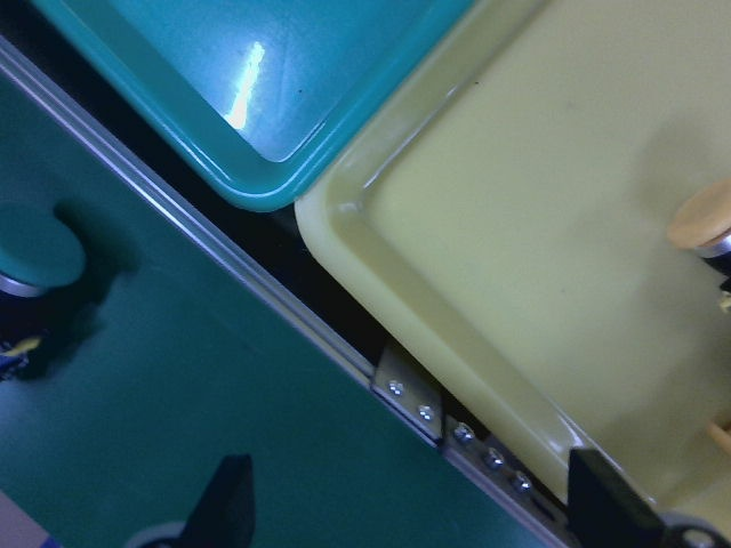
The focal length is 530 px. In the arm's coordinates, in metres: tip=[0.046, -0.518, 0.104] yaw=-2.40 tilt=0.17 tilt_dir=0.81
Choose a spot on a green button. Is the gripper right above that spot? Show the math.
Green button: at (41, 254)
Going straight down, the gripper lands at: (419, 412)
Offset right in the image: about -0.143 m
Offset up in the image: about 0.063 m
Image right, in the arm's axes = (cos(yaw), sin(yaw)) = (cos(-2.40), sin(-2.40)) = (-0.737, -0.675)
Image up, in the arm's axes = (-sin(yaw), cos(yaw)) = (0.675, -0.737)
Move = offset right * image right + offset up * image up = -0.143 * (-0.737, -0.675) + 0.063 * (0.675, -0.737) = (0.148, 0.050) m
Goal = tip + move = (0.046, -0.518) + (0.148, 0.050) = (0.194, -0.468) m
Distance to move = sqrt(0.148^2 + 0.050^2) = 0.156 m
Lined up (within 0.02 m)? 0.156 >= 0.02, so no
